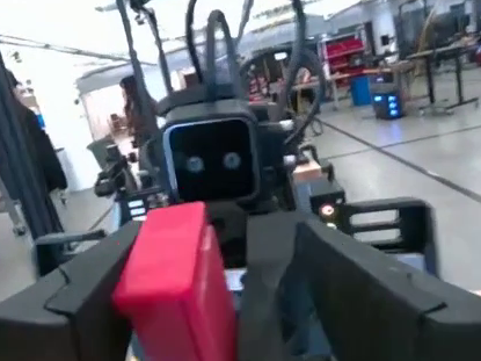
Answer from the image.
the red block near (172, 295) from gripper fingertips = 0.038 metres
